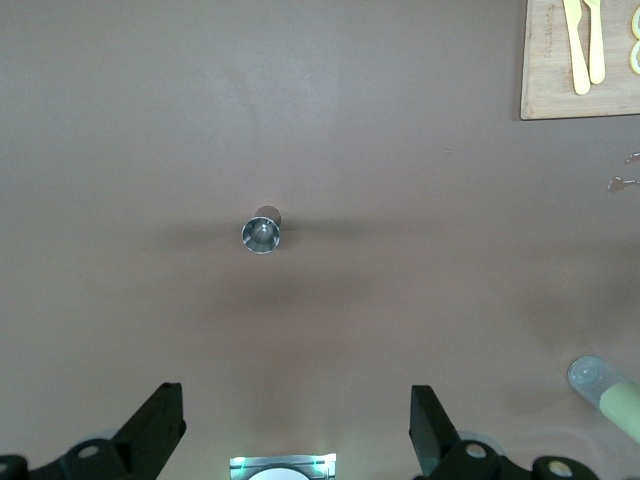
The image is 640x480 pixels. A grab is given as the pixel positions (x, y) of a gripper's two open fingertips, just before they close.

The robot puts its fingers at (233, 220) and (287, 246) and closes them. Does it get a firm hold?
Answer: Yes

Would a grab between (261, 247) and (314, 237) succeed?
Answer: No

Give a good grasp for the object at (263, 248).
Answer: [[237, 222], [286, 238]]

